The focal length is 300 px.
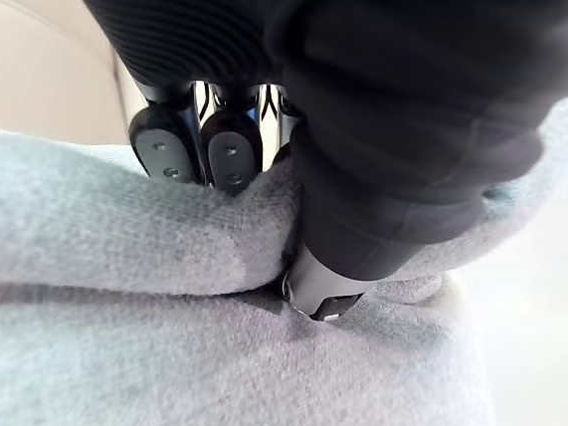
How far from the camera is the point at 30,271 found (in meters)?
0.10

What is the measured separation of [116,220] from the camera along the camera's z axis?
0.10 meters

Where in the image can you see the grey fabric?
(178,373)

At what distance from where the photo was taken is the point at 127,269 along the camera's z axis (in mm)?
102

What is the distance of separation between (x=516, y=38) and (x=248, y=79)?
6.1 cm

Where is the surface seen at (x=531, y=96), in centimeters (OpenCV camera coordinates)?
(4.0, -1.9, 4.6)

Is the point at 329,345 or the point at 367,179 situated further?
the point at 329,345

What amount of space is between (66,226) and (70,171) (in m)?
0.02

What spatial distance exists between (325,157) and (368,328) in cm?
6.8

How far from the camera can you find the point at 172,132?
110 millimetres

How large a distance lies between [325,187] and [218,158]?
0.06m

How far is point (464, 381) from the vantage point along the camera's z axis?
108mm

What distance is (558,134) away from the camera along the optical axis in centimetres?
7.9

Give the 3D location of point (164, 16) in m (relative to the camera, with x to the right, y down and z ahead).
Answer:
(-0.024, -0.041, 0.066)

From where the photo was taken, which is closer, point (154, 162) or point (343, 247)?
point (343, 247)

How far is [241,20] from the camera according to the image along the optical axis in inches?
2.50

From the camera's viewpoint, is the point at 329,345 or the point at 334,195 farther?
the point at 329,345

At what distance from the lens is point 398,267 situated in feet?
0.27
